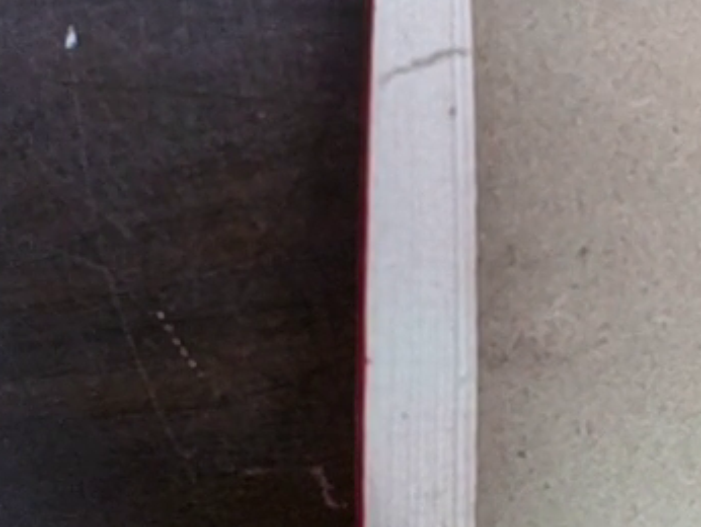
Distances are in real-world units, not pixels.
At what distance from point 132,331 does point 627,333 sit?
80 mm

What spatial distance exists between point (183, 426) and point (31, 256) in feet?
0.129

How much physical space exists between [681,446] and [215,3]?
0.113 meters

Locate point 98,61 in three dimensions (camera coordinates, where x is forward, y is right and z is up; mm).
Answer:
(116, -47, 36)

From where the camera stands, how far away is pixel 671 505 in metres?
0.099

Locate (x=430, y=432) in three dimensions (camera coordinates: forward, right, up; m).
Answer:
(0.093, 0.011, -0.024)

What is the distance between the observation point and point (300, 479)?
0.107m

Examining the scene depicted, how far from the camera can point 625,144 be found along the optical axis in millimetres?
107

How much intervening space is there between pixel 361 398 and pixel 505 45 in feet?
0.204

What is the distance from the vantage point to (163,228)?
11.2 centimetres

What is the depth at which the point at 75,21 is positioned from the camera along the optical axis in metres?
0.117

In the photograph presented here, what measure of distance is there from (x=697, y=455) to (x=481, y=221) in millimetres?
54

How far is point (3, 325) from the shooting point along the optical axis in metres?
0.108

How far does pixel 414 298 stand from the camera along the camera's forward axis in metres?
0.097

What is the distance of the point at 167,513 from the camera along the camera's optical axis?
105 millimetres

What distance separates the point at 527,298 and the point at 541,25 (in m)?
0.048

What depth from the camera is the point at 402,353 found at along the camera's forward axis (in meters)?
0.095

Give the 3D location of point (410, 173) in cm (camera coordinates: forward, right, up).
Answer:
(10.0, 0.9, 1.3)
